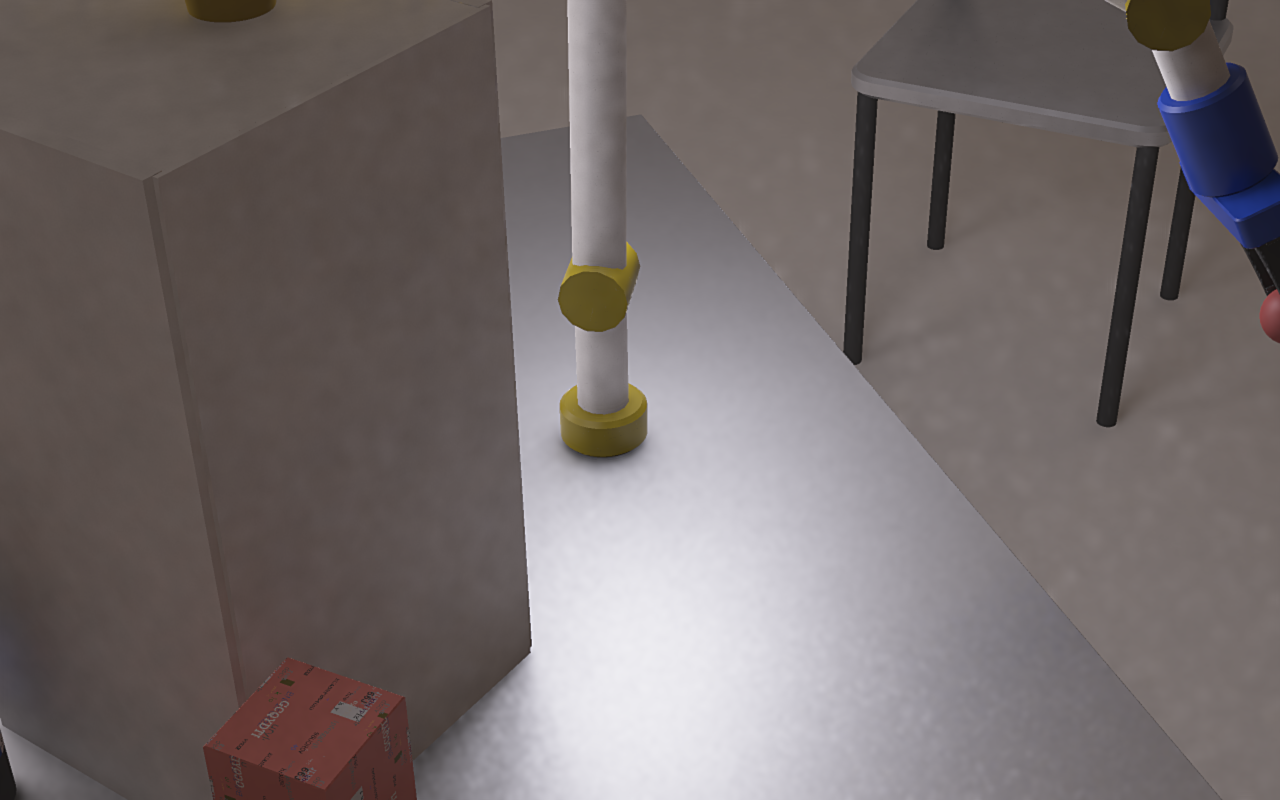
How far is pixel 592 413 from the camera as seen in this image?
150.6 centimetres

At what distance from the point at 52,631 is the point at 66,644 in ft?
0.041

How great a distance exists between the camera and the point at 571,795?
1.205 m

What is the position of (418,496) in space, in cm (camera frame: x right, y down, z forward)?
(-13.6, 5.9, 114.2)

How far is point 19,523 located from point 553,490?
0.475m

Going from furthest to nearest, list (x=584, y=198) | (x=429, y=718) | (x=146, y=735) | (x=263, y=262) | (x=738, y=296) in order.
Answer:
(x=738, y=296) → (x=584, y=198) → (x=429, y=718) → (x=146, y=735) → (x=263, y=262)

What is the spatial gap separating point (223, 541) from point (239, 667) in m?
0.091

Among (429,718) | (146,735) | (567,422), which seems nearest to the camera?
(146,735)

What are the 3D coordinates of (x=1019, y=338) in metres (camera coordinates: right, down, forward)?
(0.571, -0.093, 2.805)

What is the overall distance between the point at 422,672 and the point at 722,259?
68.7 cm

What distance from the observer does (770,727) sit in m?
1.254

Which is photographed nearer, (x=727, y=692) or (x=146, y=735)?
(x=146, y=735)

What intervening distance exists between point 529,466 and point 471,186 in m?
0.454

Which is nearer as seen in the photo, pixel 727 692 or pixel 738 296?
pixel 727 692

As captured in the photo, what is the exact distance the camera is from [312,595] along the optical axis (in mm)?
1083

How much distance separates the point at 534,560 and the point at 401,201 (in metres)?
0.438

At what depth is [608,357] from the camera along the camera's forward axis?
4.841 feet

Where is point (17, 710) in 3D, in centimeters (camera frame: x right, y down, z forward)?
(-41.4, 20.7, 124.1)

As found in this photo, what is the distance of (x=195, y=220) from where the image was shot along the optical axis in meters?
0.909

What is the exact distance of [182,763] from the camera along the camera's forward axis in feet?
3.734

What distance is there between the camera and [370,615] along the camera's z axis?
3.737ft

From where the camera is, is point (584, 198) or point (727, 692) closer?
point (727, 692)

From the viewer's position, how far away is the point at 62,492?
1.064 m
